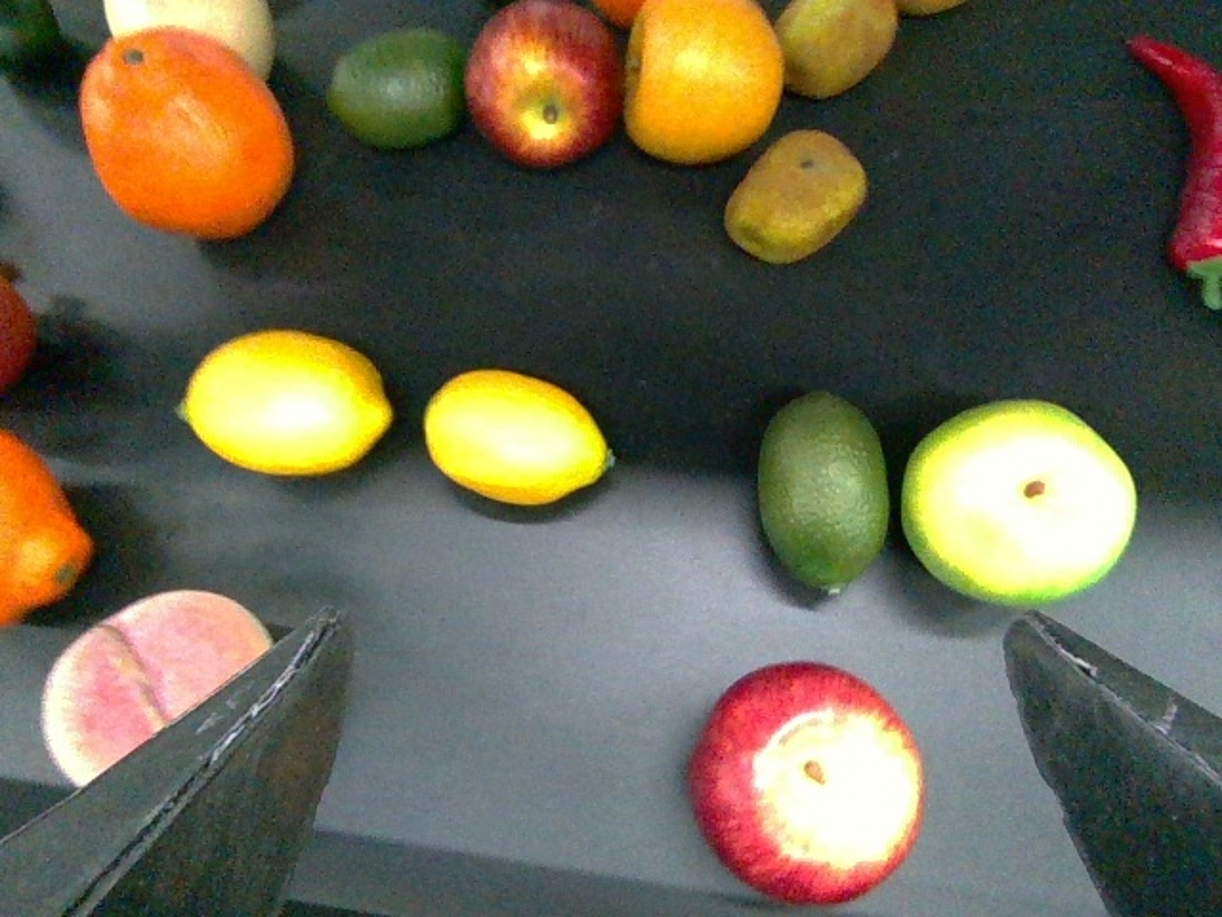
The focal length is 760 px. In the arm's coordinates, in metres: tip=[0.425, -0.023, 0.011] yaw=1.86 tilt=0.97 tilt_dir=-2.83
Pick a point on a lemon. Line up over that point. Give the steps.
Lemon: at (287, 402)
Where the gripper would land: (642, 767)
Offset right in the image: about -0.150 m
Offset up in the image: about 0.137 m
Image right, in the arm's axes = (cos(yaw), sin(yaw)) = (cos(1.86), sin(1.86)) = (-0.285, 0.958)
Image up, in the arm's axes = (-sin(yaw), cos(yaw)) = (-0.958, -0.285)
Move = offset right * image right + offset up * image up = -0.150 * (-0.285, 0.958) + 0.137 * (-0.958, -0.285) = (-0.088, -0.183) m
Target = tip + move = (0.425, -0.023) + (-0.088, -0.183) = (0.337, -0.206) m
Distance to move = sqrt((-0.088)^2 + (-0.183)^2) = 0.203 m
Lined up to begin with (within 0.02 m)? 0.203 >= 0.02, so no
